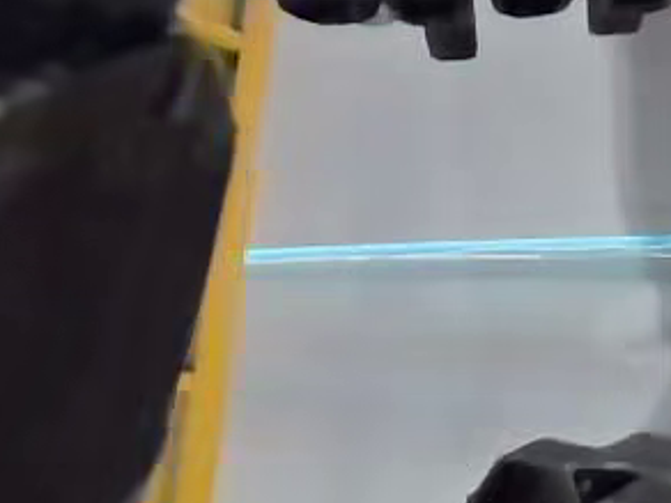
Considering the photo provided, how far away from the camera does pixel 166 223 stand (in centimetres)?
6.4

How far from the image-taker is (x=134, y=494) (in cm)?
7.5

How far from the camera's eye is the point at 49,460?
0.062 metres

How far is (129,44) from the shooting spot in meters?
0.057

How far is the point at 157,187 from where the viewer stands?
0.204 feet

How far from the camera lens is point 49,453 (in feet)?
0.203

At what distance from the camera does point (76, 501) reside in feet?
0.221

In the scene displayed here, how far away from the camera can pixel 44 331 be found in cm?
5.6

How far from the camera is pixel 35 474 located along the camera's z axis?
6.1 centimetres
